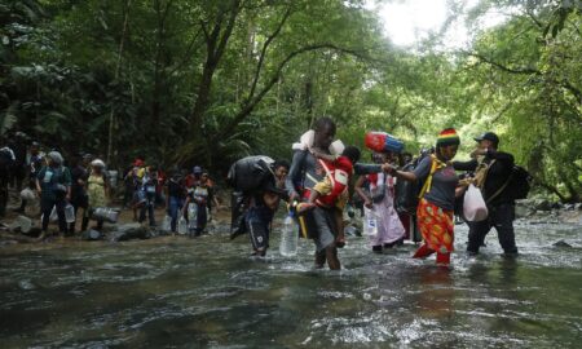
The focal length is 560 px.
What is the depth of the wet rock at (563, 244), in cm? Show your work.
Edge pixels: (552, 244), (572, 246)
True span ≈ 37.9 cm
Span in pixels = √((572 - 552)² + (246 - 244)²) = 20 px
Depth = focal length × true span / span in pixels = 560 × 37.9 / 20 = 1061.2 cm
